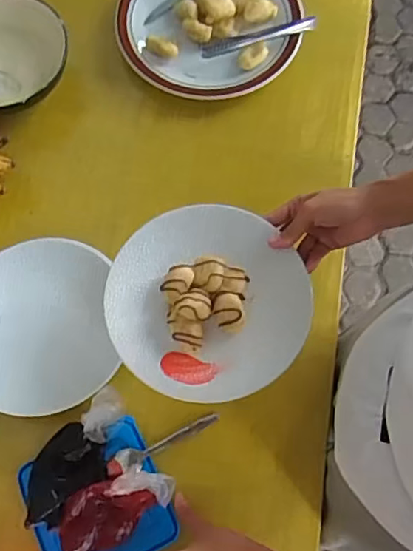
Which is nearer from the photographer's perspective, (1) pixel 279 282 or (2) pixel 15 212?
(1) pixel 279 282

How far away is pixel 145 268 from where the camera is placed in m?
0.593

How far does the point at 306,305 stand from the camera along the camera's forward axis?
1.896 feet

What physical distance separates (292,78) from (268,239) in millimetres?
273

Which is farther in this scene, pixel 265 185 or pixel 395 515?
pixel 265 185

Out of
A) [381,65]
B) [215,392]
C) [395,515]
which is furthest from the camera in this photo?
[381,65]

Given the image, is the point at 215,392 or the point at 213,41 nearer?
the point at 215,392

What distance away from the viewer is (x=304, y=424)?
24.84 inches

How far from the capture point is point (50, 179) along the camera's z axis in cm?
74.3

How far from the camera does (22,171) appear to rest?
0.738m

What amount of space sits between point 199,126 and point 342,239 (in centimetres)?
26.8

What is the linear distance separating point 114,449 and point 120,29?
1.852 feet

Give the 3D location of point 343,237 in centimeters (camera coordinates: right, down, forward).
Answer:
(13.7, -3.7, 58.8)

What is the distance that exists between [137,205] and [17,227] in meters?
0.156

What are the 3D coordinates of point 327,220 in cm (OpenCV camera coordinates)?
(11.7, -5.3, 56.7)

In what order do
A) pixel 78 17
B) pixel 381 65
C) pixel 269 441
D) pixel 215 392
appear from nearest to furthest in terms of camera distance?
pixel 215 392 < pixel 269 441 < pixel 78 17 < pixel 381 65

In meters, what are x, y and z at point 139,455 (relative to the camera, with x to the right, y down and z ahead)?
(-0.072, 0.192, 0.602)

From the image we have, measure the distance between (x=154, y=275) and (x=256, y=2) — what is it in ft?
1.450

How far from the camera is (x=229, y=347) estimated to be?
0.566 metres

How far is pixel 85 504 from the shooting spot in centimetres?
55.7

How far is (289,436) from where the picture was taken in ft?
2.039

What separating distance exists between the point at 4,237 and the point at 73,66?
11.11 inches

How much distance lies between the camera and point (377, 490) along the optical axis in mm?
433
